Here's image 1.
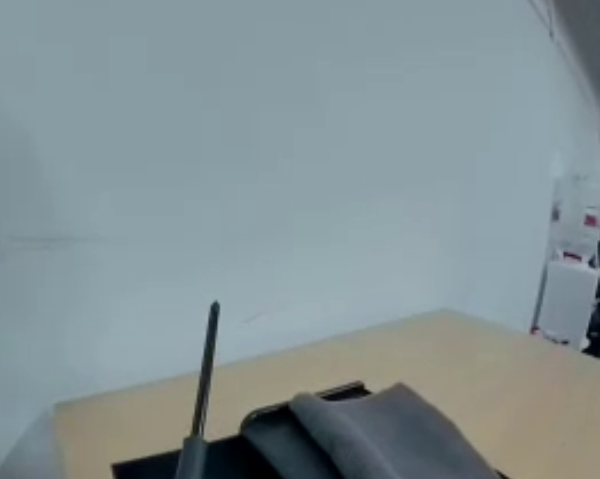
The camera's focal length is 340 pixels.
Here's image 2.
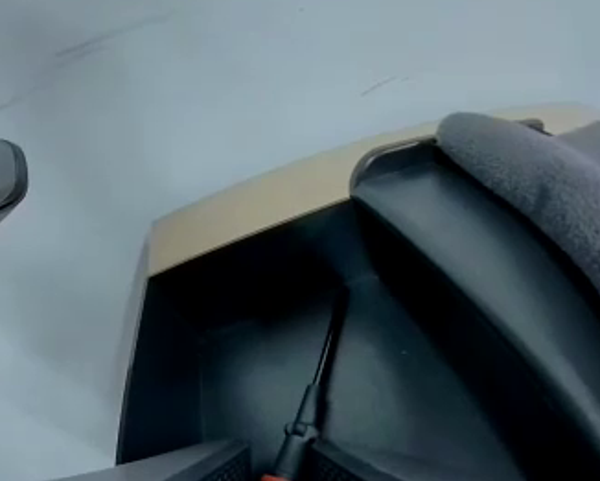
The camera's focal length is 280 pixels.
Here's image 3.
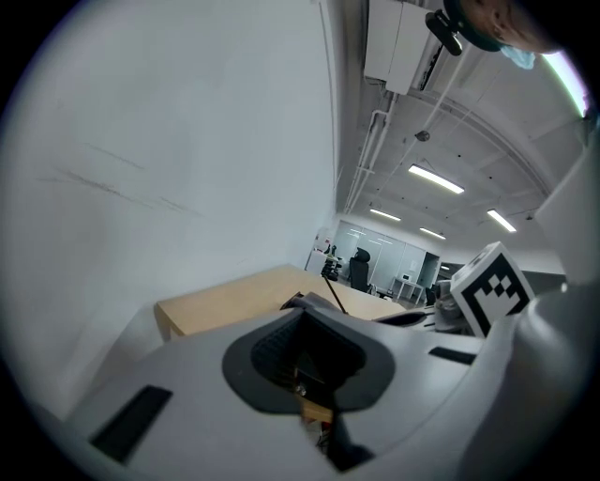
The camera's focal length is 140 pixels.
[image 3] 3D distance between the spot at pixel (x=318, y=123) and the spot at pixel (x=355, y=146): 2432 millimeters
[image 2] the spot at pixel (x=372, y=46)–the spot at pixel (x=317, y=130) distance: 136 millimeters
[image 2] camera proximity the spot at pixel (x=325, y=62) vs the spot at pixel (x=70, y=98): the spot at pixel (x=70, y=98)
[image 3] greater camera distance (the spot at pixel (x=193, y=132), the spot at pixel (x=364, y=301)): the spot at pixel (x=364, y=301)
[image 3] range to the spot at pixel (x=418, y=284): 4103 millimeters
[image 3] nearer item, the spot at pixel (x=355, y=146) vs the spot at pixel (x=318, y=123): the spot at pixel (x=318, y=123)
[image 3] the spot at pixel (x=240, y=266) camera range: 543 millimeters
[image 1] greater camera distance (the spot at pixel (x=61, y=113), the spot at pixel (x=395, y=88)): the spot at pixel (x=395, y=88)
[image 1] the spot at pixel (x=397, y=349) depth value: 638 millimeters
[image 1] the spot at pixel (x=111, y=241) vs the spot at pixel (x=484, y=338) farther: the spot at pixel (x=484, y=338)
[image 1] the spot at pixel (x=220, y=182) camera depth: 502 millimeters
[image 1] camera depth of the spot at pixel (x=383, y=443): 234 millimeters
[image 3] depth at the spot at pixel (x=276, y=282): 633 millimeters
